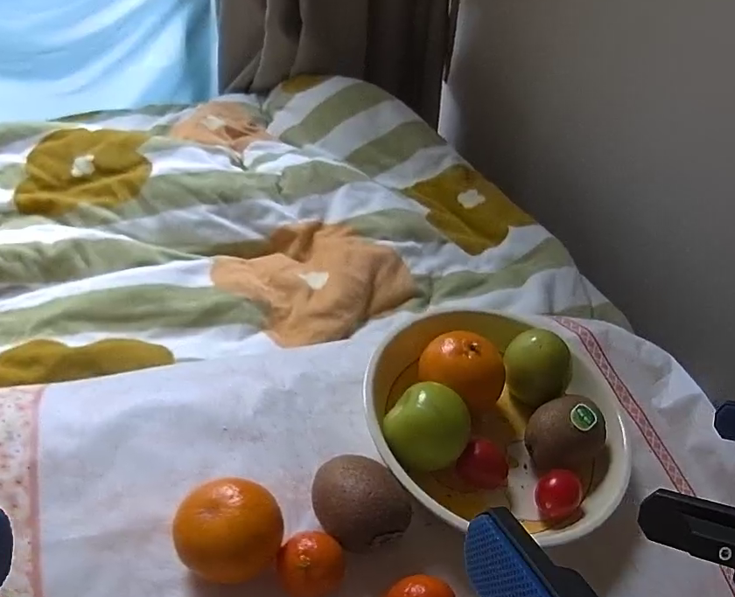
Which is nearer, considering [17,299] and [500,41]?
[17,299]

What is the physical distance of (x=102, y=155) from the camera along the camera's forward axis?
837 mm

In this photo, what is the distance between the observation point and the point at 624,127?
3.096ft

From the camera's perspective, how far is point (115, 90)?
1.261 meters

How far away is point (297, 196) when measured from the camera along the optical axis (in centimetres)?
86.7

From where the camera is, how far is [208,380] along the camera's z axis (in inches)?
14.47

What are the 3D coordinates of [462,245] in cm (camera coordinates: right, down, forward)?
(15.9, -8.9, 88.1)

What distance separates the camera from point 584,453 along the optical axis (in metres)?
0.333

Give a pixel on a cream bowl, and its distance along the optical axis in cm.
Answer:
(616, 493), 30.9 cm

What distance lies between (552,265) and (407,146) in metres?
0.418

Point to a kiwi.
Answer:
(360, 502)

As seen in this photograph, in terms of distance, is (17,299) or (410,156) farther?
(410,156)

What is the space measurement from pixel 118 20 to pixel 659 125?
4.184ft

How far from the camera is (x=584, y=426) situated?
33.5 cm

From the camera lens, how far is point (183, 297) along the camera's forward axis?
26.16 inches

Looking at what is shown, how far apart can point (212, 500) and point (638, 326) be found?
978 millimetres

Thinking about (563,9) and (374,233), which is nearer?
(374,233)

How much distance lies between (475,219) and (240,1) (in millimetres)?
731

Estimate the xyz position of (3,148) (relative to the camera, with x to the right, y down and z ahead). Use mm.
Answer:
(-686, -320, 850)
